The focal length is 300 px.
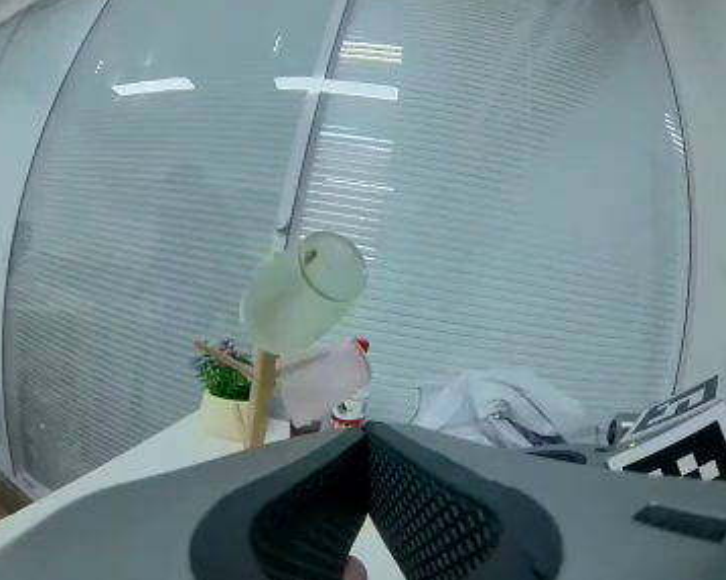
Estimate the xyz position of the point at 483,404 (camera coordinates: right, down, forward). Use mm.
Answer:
(207, 201, 495)

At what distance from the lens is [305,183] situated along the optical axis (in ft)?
2.230

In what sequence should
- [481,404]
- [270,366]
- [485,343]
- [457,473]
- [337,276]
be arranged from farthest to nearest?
[485,343] → [481,404] → [270,366] → [337,276] → [457,473]

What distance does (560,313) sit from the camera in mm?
643

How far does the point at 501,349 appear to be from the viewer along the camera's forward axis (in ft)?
2.126

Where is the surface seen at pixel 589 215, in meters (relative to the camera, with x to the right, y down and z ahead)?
(0.567, -0.179, 0.646)

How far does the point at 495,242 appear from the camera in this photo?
65.7cm

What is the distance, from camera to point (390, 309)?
26.20 inches

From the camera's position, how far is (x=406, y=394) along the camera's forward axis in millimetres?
656

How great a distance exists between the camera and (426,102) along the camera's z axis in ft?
2.213

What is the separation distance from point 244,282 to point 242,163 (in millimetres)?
292

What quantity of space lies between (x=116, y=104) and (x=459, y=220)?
42.64 inches

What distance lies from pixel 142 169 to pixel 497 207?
92.6 cm

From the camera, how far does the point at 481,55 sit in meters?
0.673

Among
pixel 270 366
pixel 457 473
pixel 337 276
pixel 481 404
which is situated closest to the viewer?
pixel 457 473

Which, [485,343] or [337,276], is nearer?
[337,276]

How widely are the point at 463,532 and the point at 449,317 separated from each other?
2.041 ft

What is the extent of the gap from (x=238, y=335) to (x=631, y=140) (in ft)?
3.865

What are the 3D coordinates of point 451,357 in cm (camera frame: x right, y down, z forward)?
(19.3, 15.1, 65.4)

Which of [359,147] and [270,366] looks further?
[359,147]

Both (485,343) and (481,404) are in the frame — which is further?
(485,343)

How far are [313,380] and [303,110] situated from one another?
2.141 ft

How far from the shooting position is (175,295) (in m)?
0.676
